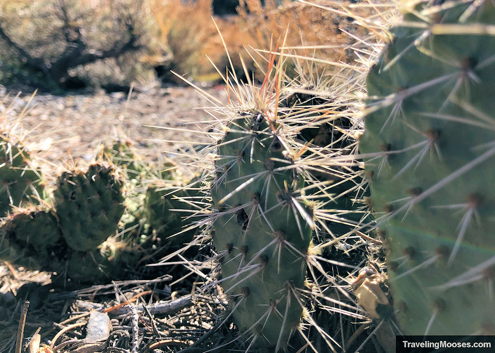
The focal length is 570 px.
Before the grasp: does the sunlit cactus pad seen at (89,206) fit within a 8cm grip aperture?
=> yes
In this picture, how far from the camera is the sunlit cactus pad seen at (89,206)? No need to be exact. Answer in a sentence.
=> The sunlit cactus pad seen at (89,206) has a depth from the camera of 34cm.
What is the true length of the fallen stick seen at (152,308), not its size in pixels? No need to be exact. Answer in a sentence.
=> The span of the fallen stick seen at (152,308) along its longest direction is 7cm.
